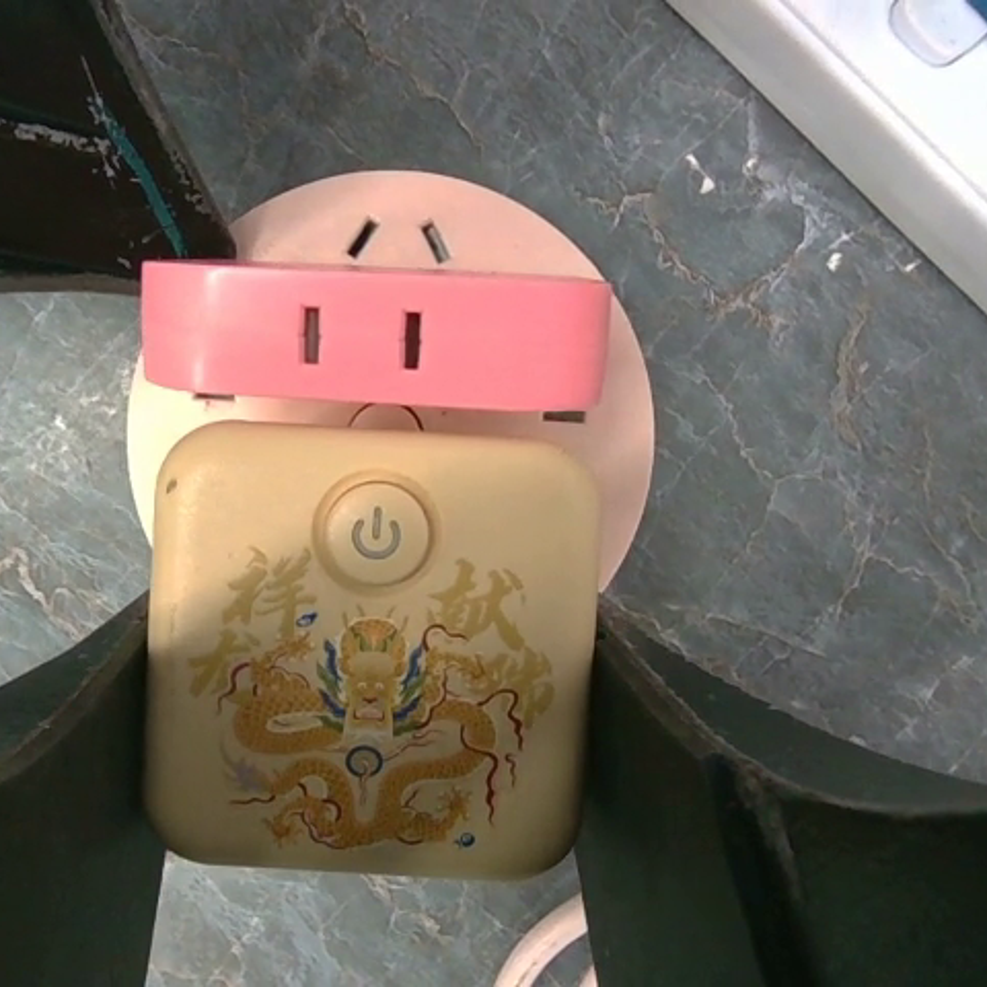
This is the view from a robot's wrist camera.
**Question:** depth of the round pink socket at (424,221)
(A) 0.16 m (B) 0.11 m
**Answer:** A

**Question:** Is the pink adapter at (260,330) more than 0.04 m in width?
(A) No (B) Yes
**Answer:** A

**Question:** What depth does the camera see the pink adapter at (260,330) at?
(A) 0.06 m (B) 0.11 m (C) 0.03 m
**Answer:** B

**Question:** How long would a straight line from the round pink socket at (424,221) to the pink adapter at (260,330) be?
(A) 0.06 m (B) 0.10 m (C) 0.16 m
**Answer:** A

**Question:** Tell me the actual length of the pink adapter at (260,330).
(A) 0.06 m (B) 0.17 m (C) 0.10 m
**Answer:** A

